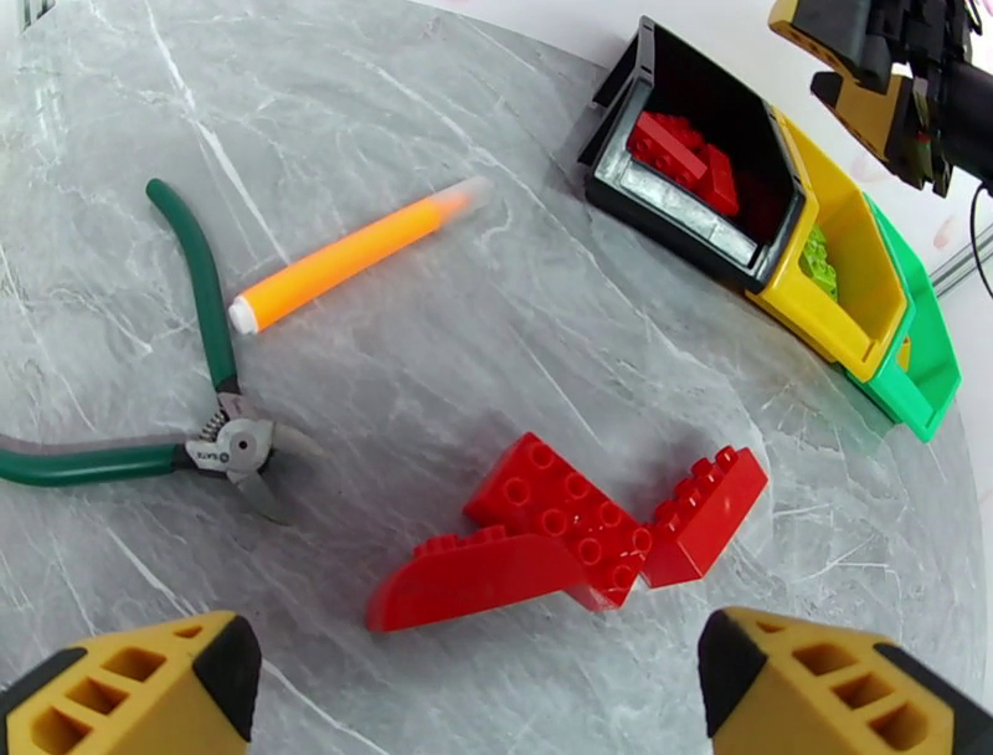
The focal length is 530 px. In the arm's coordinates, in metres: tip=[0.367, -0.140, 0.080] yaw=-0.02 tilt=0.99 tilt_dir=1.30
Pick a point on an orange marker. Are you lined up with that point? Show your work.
Orange marker: pixel (312, 276)
Going straight down, the gripper lands at: (404, 638)
Offset right in the picture ~ -0.044 m
Offset up in the picture ~ 0.121 m
Picture right, in the arm's axes = (cos(yaw), sin(yaw)) = (cos(-0.02), sin(-0.02)) = (1.000, -0.020)
Picture up, in the arm's axes = (-sin(yaw), cos(yaw)) = (0.020, 1.000)
Move = offset right * picture right + offset up * picture up = -0.044 * (1.000, -0.020) + 0.121 * (0.020, 1.000) = (-0.042, 0.122) m
Target = tip + move = (0.367, -0.140) + (-0.042, 0.122) = (0.325, -0.018) m
Length of the move = sqrt((-0.042)**2 + 0.122**2) = 0.129 m
Lined up (within 0.02 m)? 0.129 >= 0.02, so no
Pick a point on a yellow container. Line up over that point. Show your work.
Yellow container: pixel (853, 328)
Going straight down, the gripper lands at: (404, 638)
Offset right in the picture ~ 0.269 m
Offset up in the picture ~ 0.158 m
Picture right, in the arm's axes = (cos(yaw), sin(yaw)) = (cos(-0.02), sin(-0.02)) = (1.000, -0.020)
Picture up, in the arm's axes = (-sin(yaw), cos(yaw)) = (0.020, 1.000)
Move = offset right * picture right + offset up * picture up = 0.269 * (1.000, -0.020) + 0.158 * (0.020, 1.000) = (0.272, 0.153) m
Target = tip + move = (0.367, -0.140) + (0.272, 0.153) = (0.639, 0.013) m
Length of the move = sqrt(0.272**2 + 0.153**2) = 0.312 m
Lined up before the move (within 0.02 m)? 0.312 >= 0.02, so no
